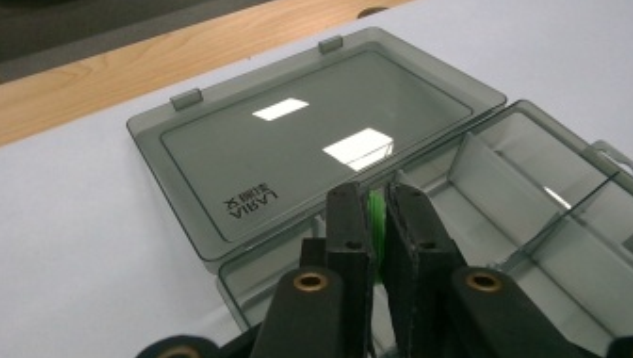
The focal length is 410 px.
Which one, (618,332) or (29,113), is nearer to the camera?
(618,332)

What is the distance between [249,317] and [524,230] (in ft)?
0.487

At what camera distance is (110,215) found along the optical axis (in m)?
0.231

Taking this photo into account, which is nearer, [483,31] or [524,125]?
[524,125]

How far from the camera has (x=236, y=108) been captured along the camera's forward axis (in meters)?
0.277

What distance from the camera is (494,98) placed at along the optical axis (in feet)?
0.821

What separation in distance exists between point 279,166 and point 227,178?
31 millimetres

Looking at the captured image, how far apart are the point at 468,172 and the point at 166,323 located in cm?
17.6

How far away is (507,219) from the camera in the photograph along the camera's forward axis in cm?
21.8

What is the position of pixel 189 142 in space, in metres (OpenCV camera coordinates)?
(-0.077, -0.022, 0.253)

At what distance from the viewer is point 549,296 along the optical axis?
0.663 feet

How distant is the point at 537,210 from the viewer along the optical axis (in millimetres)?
197

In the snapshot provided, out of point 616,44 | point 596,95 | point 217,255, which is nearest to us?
point 217,255

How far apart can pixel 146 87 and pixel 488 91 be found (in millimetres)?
255

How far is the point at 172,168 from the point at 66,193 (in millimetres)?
64

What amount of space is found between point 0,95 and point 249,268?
0.261 metres

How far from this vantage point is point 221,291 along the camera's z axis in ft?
0.559

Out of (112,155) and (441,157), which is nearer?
(441,157)

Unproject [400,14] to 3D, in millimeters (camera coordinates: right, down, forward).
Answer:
(75, -146, 364)

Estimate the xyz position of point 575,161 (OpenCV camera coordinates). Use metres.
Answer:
(0.141, -0.010, 0.217)

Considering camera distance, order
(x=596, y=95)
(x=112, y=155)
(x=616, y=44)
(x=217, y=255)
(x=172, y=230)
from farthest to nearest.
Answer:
(x=616, y=44) > (x=596, y=95) > (x=112, y=155) > (x=172, y=230) > (x=217, y=255)

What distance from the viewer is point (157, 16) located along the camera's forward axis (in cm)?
145.2

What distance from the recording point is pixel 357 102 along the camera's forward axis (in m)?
0.283
